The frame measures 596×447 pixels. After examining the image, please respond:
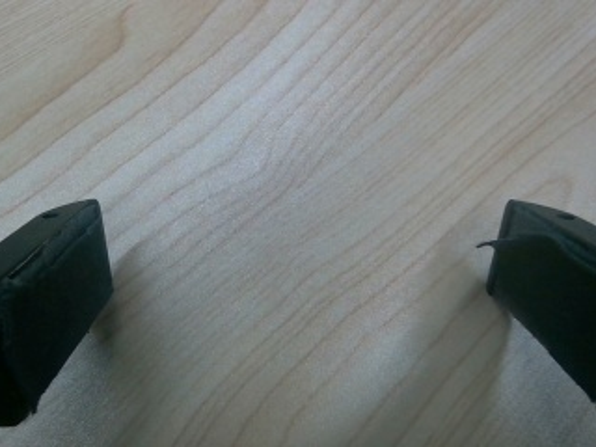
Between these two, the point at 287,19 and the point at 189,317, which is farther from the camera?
the point at 287,19

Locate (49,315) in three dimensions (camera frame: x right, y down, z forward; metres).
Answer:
(-0.041, 0.015, 0.064)

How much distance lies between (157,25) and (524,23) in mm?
118

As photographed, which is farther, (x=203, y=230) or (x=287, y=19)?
(x=287, y=19)

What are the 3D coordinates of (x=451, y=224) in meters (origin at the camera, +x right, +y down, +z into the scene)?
(0.039, 0.000, 0.106)

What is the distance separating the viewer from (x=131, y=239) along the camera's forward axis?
99mm

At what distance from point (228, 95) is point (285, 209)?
0.040 meters

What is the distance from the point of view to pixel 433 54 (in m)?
0.128

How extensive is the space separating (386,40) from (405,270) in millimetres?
75

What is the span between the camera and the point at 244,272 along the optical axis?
0.097 metres

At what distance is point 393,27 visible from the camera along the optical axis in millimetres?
131

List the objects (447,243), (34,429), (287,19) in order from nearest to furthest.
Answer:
(34,429) < (447,243) < (287,19)

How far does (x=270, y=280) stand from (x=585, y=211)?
0.084m

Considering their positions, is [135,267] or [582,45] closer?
[135,267]

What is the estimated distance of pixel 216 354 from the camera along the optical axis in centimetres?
9.0

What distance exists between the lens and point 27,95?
113 millimetres

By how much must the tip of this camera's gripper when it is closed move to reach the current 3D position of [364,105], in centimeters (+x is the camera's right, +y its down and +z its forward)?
(1.7, -3.6, 0.7)

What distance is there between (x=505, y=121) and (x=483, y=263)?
4.5cm

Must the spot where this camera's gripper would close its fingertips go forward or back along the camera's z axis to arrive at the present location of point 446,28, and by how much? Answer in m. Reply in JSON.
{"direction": "forward", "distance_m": 0.020}

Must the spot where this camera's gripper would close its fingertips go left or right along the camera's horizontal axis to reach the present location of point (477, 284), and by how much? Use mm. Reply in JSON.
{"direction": "right", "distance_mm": 42}

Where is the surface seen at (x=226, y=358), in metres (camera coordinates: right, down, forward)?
(-0.016, 0.030, 0.090)

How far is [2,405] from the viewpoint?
0.183ft

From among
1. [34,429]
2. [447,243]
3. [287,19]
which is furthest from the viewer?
[287,19]

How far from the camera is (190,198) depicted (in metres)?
0.104

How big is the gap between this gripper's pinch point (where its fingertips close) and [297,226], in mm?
9

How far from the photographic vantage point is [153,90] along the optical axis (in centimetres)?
11.6

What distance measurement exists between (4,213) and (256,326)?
0.072 m
